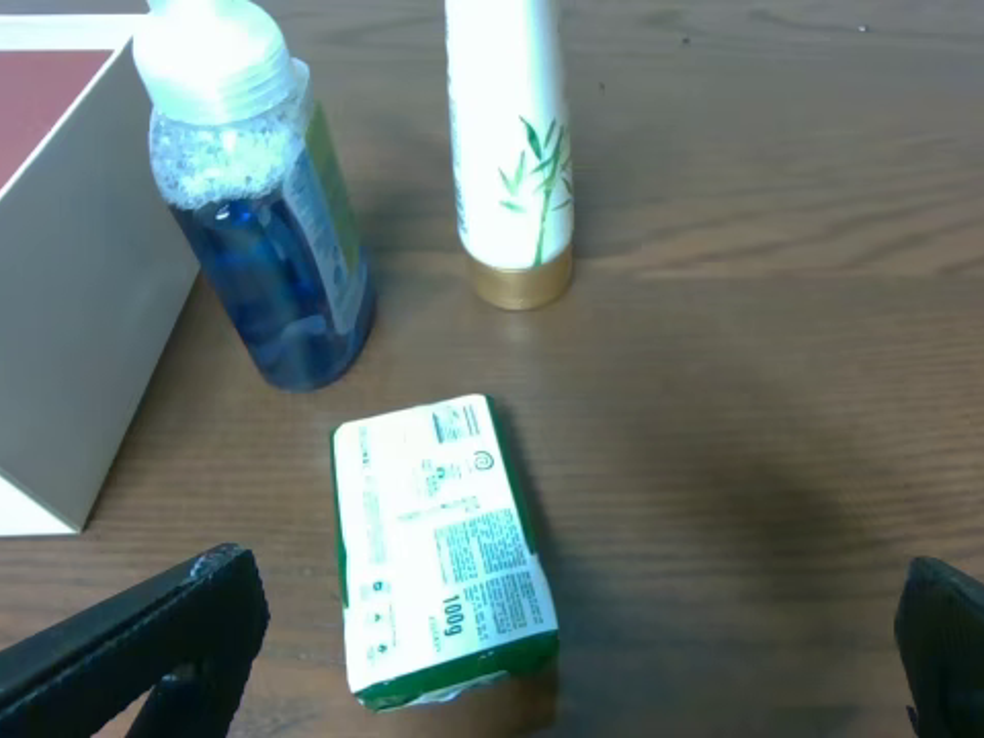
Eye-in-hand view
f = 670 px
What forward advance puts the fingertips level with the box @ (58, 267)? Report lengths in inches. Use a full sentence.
The fingertips would draw level with the box @ (58, 267) after a forward move of 5.2in.
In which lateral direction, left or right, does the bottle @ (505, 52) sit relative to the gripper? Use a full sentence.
With the gripper as reference, the bottle @ (505, 52) sits to the left.
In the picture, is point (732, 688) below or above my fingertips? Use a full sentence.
In the picture, point (732, 688) is below the fingertips.
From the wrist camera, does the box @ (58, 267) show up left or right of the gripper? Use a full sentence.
To center on the box @ (58, 267), the arm must translate left.
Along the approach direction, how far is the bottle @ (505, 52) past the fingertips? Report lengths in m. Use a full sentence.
The forward offset of the bottle @ (505, 52) from the gripper's fingertips along the gripper's axis is 0.165m.
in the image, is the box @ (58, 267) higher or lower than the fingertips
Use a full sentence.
In the image, the box @ (58, 267) appears higher than the fingertips.
